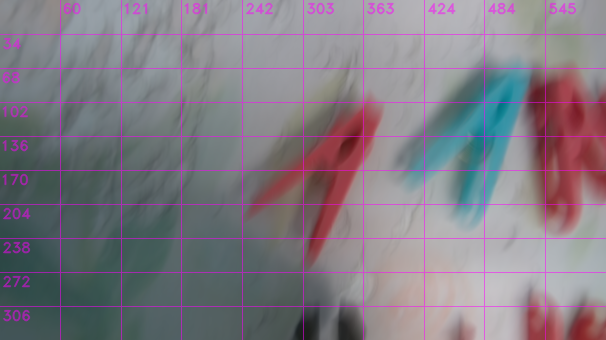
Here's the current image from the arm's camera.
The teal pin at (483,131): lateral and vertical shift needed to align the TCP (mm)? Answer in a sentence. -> That's 58mm right and 55mm up.
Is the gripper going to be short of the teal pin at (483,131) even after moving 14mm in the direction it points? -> Yep.
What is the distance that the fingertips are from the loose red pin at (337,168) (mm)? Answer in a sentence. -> It measures 50mm.
